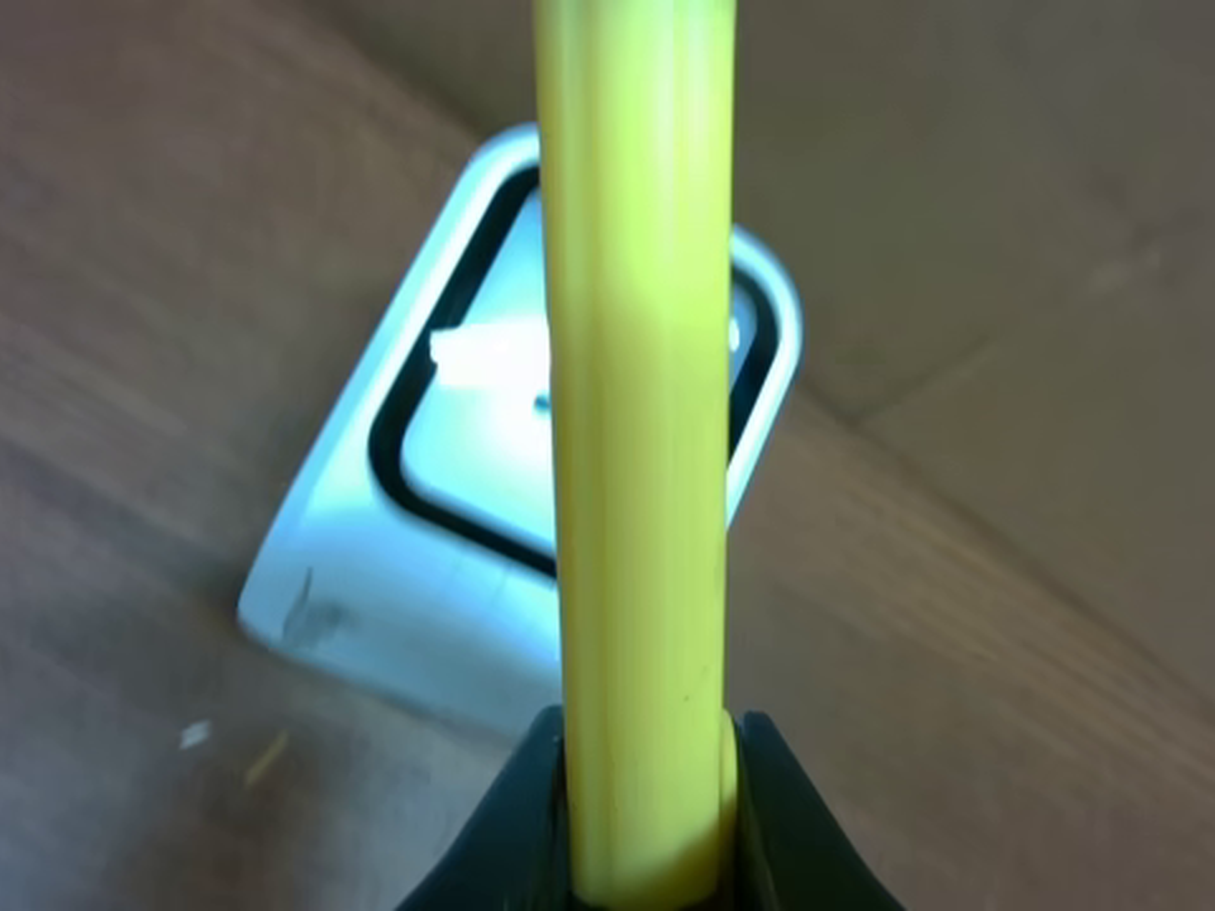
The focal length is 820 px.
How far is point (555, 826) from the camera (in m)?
0.070
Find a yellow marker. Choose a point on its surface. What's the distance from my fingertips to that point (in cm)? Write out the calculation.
Where the fingertips would meet: at (664, 753), depth: about 9.5 cm
Yellow marker: at (636, 54), depth: about 6.0 cm
Ahead = object depth - fingertip depth = 6.0 - 9.5 = -3.5 cm
Right of the fingertips: about -0.2 cm
Down from the fingertips: about -6.4 cm
Straight-line distance = sqrt(ahead^2 + right^2 + down^2) = sqrt((-3.5)^2 + (-0.2)^2 + (-6.4)^2) = 7.3 cm
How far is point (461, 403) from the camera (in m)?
0.169
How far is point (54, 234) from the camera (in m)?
0.207
